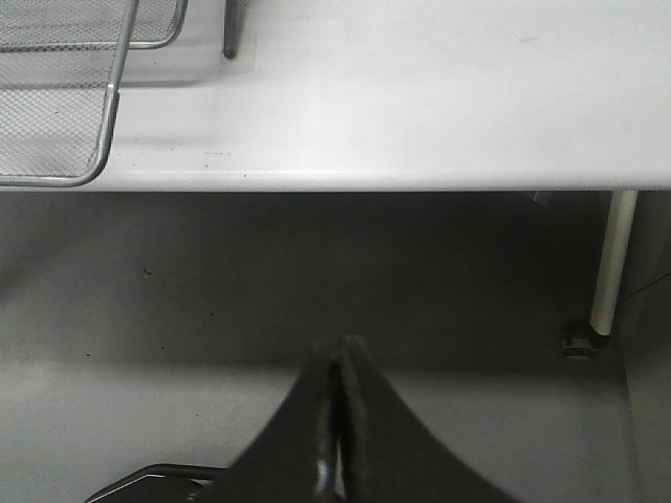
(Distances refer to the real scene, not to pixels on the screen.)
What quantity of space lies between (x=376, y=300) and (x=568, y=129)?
71.6 centimetres

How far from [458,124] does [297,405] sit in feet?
1.16

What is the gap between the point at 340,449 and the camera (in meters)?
0.09

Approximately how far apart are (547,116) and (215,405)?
89.0cm

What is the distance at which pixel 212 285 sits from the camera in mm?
1146

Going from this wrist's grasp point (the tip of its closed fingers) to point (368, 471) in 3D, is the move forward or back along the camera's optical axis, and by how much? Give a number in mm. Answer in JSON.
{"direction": "back", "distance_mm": 51}

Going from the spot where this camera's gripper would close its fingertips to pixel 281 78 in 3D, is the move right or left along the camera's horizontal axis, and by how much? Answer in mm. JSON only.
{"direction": "left", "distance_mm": 45}

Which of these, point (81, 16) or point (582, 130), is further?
point (81, 16)

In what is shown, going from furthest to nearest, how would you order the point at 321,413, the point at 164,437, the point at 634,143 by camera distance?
the point at 164,437 > the point at 634,143 > the point at 321,413

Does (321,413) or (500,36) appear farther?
(500,36)

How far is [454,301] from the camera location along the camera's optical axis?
104.6cm

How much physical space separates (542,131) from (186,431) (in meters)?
0.93

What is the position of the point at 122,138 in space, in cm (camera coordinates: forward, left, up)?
(42.0, 17.0, 8.1)

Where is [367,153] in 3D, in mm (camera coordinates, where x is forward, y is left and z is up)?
(400, -27, 67)

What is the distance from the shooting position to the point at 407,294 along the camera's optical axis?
106.5 cm

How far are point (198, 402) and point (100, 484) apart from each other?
23.8cm

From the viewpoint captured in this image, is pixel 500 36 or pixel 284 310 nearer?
pixel 500 36

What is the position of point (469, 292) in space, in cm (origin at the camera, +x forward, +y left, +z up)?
(104.5, -27.7, -10.8)

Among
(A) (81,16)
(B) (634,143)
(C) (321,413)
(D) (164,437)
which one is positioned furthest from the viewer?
(D) (164,437)

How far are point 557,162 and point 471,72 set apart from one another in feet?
0.33

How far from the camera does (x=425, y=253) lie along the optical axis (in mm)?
1081

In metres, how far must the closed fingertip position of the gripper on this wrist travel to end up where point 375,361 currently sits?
0.95

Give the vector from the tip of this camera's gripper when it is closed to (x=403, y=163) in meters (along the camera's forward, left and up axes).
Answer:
(0.278, -0.051, 0.090)

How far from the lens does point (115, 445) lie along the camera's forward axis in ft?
3.46

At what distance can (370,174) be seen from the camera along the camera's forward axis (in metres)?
0.40

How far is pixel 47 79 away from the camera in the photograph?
1.475ft

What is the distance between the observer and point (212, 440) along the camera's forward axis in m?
1.04
